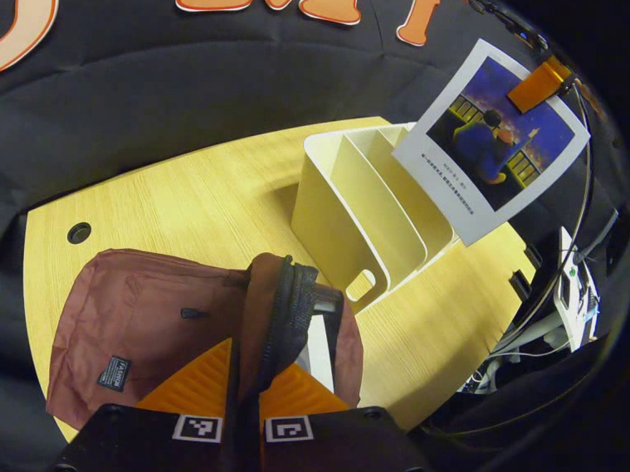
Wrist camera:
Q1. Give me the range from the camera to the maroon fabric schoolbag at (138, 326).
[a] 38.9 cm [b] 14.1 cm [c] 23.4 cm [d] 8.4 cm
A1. [c] 23.4 cm

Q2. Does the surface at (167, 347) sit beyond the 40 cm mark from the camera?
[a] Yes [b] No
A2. [b] No

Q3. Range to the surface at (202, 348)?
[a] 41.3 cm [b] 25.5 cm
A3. [b] 25.5 cm

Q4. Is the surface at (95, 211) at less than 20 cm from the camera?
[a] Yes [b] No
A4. [b] No

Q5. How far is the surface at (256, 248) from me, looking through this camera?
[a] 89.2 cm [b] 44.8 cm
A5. [b] 44.8 cm

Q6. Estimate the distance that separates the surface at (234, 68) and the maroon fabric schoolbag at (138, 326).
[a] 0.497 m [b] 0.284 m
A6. [a] 0.497 m

